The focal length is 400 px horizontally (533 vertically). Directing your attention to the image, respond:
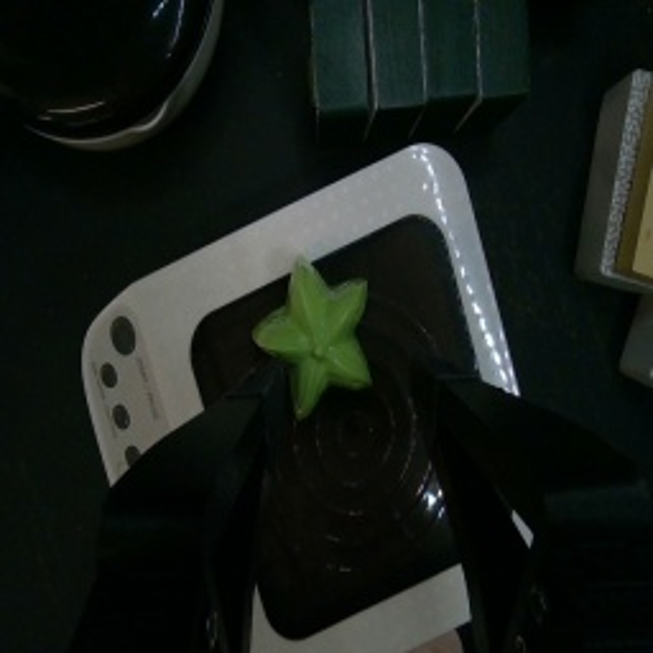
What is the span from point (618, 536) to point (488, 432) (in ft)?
0.087

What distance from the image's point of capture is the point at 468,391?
10.7 cm

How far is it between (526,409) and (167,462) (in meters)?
0.082

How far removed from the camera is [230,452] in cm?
8.6

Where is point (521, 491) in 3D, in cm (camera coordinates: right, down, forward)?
(3.8, 2.4, 7.7)

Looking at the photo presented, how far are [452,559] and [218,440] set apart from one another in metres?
0.133

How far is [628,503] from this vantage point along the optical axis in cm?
7.1

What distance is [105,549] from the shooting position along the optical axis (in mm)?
70

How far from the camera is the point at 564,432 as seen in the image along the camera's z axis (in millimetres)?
84

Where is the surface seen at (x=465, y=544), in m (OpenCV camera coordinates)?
(0.037, 0.044, 0.107)

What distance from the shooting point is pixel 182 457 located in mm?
84

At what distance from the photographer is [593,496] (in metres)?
0.071

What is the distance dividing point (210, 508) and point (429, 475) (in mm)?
127

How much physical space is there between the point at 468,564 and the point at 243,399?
0.069 metres

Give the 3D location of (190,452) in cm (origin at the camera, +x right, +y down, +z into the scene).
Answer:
(-3.0, 2.1, 8.6)

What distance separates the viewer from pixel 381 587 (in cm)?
17.8

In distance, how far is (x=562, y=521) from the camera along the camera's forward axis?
71 mm
